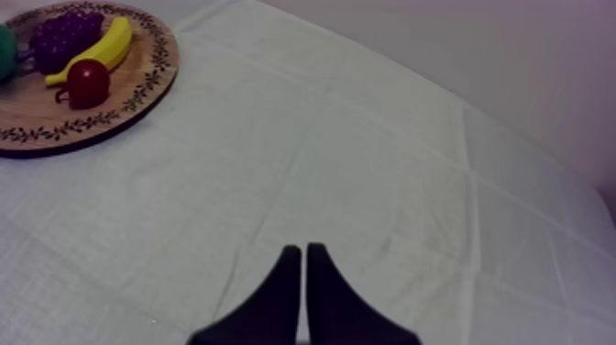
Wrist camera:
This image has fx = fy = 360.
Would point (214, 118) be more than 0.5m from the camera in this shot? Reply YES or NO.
NO
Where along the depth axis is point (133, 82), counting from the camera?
0.378m
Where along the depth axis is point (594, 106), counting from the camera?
0.517m
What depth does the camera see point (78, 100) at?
0.327m
